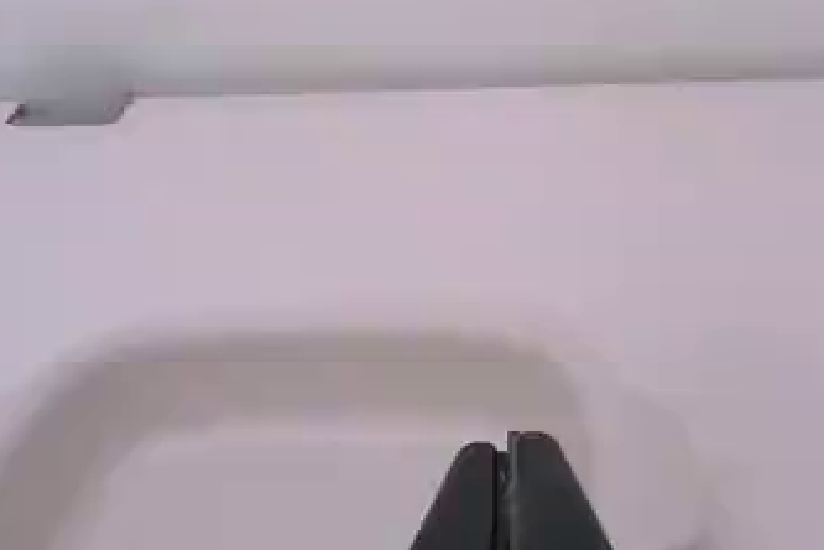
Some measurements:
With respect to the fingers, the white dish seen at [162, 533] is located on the left.
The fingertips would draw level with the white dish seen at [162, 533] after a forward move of 156mm.
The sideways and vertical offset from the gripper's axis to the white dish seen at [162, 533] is 113mm left and 181mm down.
